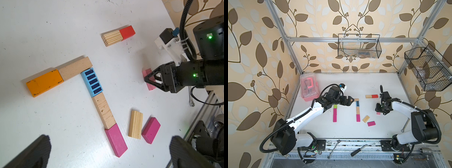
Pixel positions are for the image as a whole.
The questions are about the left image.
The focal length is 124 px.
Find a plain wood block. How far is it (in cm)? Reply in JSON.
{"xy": [75, 68], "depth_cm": 27.1}
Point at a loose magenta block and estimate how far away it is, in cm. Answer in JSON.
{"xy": [151, 129], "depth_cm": 32.9}
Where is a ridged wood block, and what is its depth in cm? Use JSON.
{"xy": [135, 124], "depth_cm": 31.8}
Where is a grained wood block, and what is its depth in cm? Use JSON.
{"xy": [111, 38], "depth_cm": 34.6}
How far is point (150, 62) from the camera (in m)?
0.423
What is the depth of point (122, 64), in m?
0.357
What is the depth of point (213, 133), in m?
0.496
